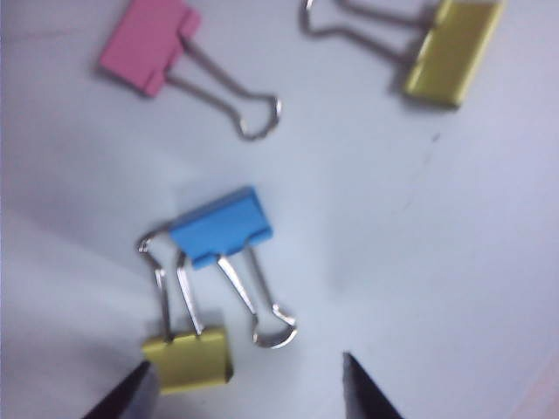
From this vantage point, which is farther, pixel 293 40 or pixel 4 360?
pixel 4 360

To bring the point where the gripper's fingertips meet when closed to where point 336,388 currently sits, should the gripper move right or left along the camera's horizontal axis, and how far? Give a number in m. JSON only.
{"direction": "right", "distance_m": 0.025}

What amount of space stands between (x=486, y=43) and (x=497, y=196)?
42mm

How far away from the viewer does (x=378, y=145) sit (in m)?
0.112

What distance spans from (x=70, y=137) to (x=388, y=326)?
4.33 inches

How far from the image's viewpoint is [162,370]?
0.119 meters

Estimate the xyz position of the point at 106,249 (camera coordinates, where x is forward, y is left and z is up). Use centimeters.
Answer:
(12.1, 5.5, -1.2)

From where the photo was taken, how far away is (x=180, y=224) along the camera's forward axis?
0.362 feet

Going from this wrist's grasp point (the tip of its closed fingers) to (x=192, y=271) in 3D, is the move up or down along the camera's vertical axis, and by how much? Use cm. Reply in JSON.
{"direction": "up", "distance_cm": 1.9}

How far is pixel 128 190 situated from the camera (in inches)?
4.64

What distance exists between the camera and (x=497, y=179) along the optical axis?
11.3 cm

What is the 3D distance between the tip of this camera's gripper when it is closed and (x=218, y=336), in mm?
28

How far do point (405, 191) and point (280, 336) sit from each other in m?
0.058

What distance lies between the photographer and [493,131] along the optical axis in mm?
110

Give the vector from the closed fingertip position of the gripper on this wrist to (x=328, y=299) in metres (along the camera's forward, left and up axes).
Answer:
(0.026, -0.022, 0.011)

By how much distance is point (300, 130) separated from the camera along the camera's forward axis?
11.3 cm

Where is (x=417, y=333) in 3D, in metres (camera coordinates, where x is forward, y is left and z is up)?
(0.121, -0.040, -0.037)

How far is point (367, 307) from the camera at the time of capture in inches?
4.75

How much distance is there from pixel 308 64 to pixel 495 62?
5.0 centimetres

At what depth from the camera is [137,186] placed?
11.8 centimetres

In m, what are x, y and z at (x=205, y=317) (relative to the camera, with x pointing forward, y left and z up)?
(0.123, 0.025, -0.033)

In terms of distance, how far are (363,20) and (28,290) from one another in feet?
0.419

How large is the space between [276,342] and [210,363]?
0.021 metres
